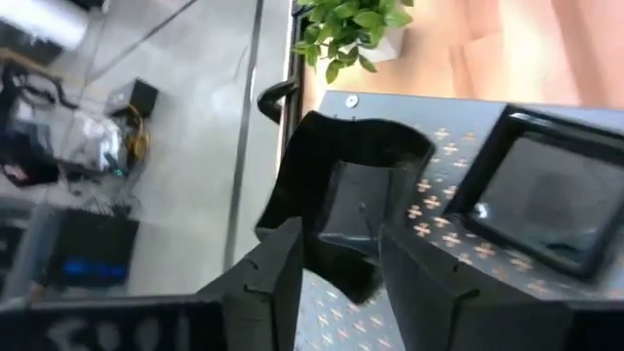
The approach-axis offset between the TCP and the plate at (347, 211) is 8.4 centimeters.
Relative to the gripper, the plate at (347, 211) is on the right.
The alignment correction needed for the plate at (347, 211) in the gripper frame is 1.0 centimeters right and 3.2 centimeters down.
